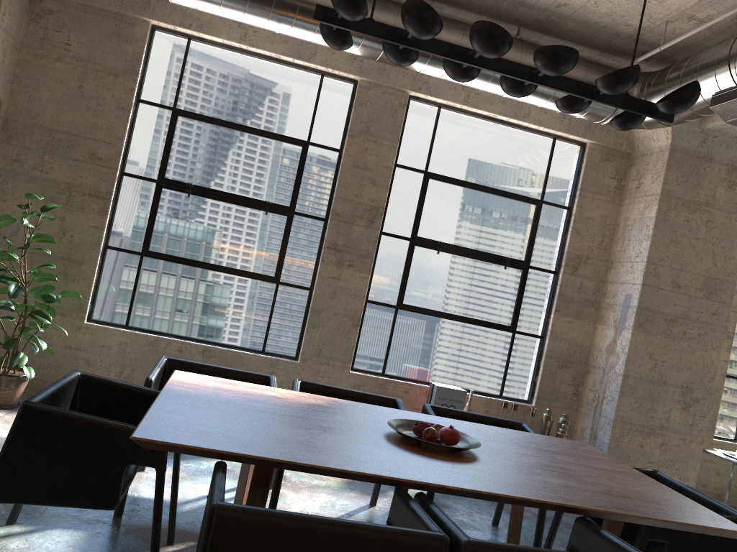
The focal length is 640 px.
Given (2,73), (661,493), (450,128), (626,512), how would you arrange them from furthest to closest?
(450,128), (2,73), (661,493), (626,512)

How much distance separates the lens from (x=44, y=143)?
5125 mm

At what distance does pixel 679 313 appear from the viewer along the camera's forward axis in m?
5.57

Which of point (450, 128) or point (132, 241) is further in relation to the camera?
point (450, 128)

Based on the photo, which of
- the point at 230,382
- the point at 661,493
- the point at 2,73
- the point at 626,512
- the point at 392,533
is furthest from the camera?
the point at 2,73

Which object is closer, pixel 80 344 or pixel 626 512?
pixel 626 512

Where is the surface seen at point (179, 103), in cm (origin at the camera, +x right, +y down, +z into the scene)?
(-159, -146, 538)

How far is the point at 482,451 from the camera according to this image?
2975 mm

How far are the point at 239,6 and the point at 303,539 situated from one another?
162 inches

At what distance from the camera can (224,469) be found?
2.11 metres

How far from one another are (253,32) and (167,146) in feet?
3.93

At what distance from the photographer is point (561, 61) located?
2.74 metres

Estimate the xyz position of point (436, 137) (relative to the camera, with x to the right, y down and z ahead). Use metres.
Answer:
(0.62, -1.26, 5.80)

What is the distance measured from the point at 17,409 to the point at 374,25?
3.74 m

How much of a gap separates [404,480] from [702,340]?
4.39 metres

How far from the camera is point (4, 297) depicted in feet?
16.7

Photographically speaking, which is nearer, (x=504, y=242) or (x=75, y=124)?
(x=75, y=124)

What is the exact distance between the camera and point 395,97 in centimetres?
564

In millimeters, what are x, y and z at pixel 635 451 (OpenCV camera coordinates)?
(2316, 1518, 5529)

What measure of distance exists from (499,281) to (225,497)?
3.24 meters

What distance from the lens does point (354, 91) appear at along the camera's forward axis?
5.62 meters

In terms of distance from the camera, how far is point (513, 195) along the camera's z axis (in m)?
5.94

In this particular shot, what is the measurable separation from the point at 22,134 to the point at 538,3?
165 inches
